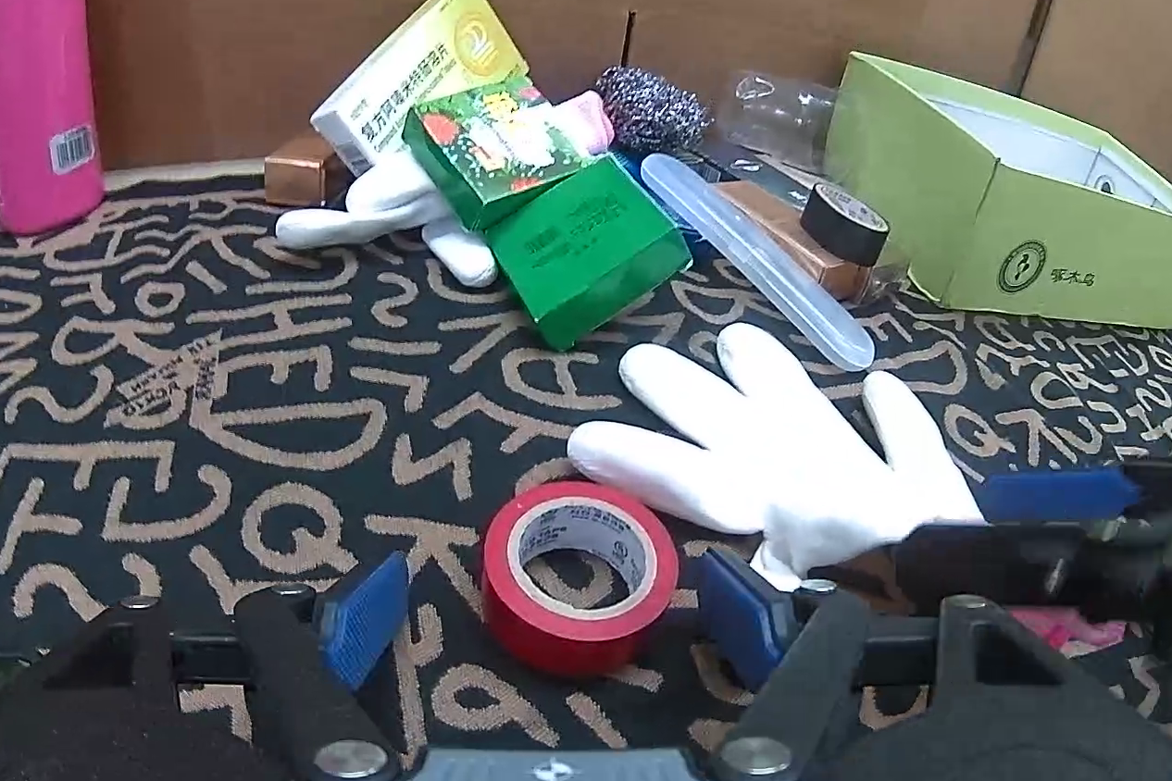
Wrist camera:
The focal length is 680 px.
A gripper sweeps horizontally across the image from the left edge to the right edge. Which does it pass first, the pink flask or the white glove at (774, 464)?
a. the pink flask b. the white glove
a.

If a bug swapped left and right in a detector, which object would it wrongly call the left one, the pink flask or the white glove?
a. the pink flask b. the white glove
b.

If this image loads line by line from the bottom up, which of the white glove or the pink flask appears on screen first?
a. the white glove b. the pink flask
a.

